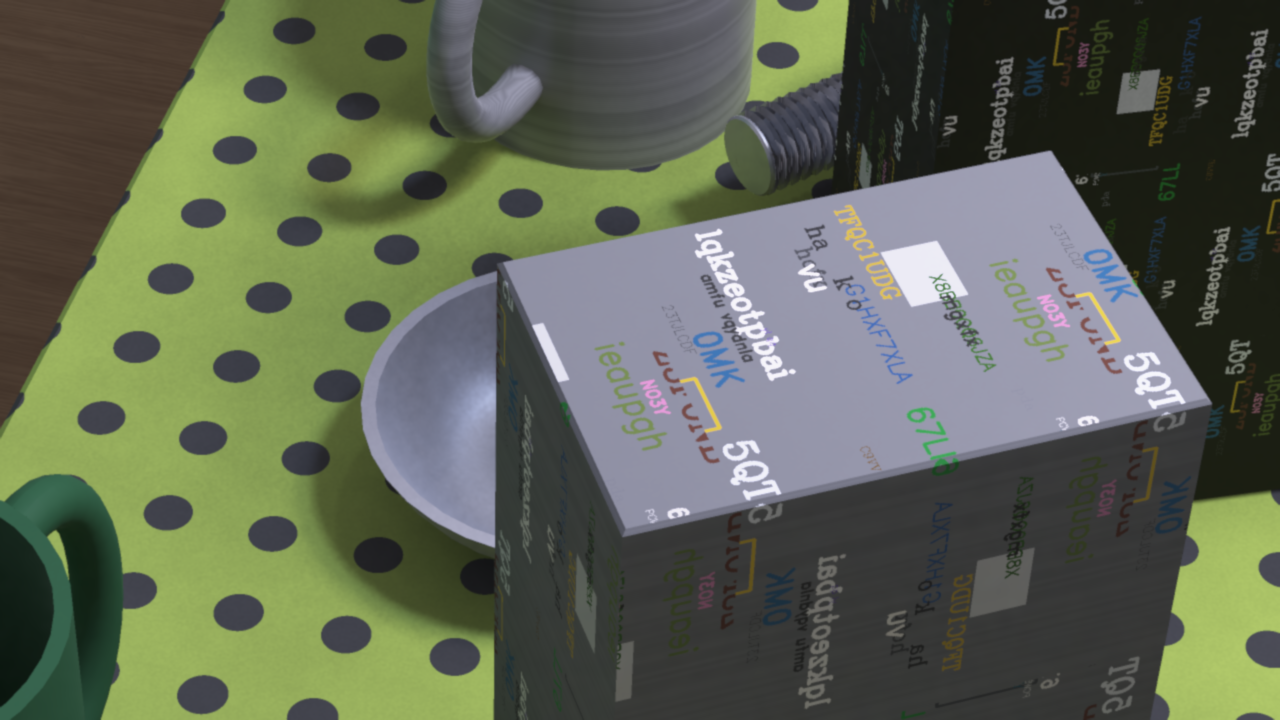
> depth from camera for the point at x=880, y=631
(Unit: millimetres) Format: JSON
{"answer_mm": 593}
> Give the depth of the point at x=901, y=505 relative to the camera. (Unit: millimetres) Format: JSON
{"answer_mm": 574}
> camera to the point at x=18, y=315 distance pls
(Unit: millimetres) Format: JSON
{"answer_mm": 1976}
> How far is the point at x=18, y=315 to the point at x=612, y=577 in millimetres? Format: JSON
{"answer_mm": 1448}
